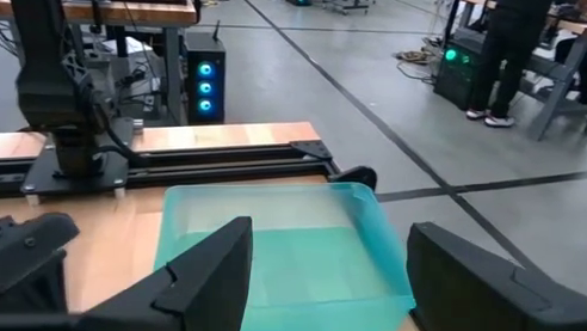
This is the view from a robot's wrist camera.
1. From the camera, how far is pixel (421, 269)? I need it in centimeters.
9.3 cm
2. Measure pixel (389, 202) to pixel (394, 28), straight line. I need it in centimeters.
399.6 cm
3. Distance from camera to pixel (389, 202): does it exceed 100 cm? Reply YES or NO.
YES
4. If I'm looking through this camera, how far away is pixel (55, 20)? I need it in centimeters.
42.9 cm
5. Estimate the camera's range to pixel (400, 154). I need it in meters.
2.497 m
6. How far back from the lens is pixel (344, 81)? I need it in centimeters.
353.6 cm
